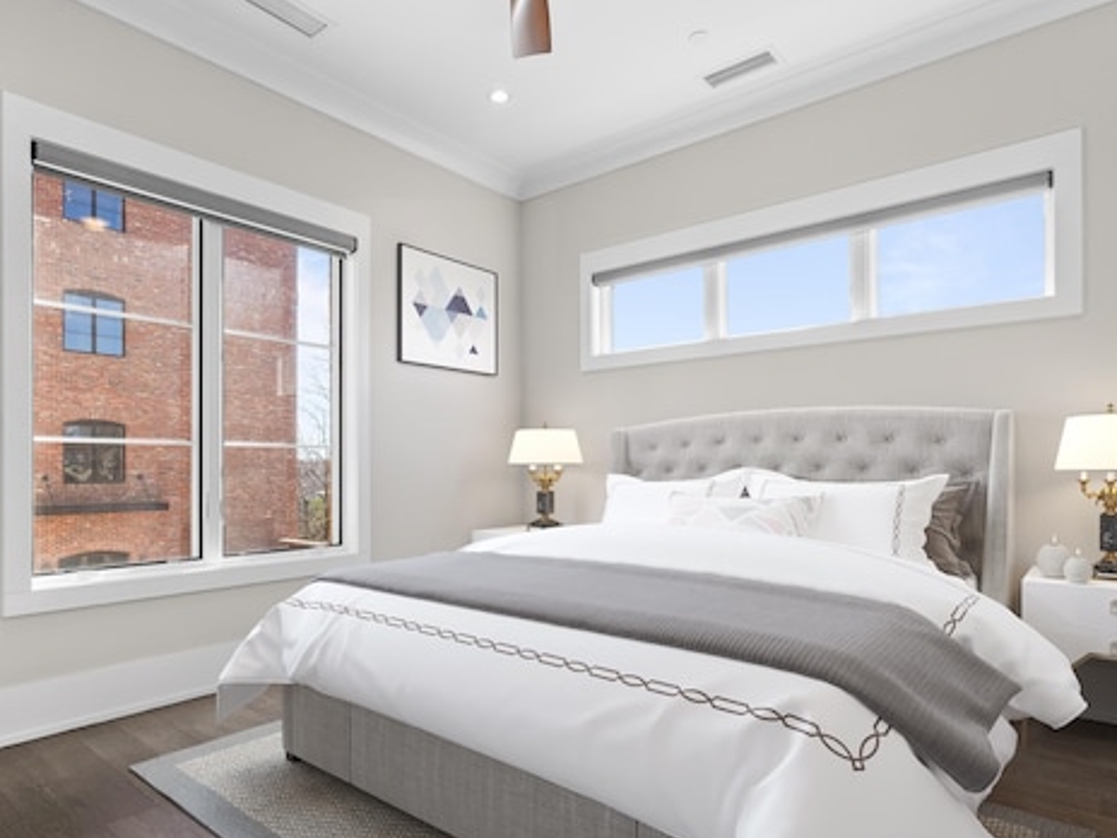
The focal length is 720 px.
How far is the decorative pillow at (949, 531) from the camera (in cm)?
284.2
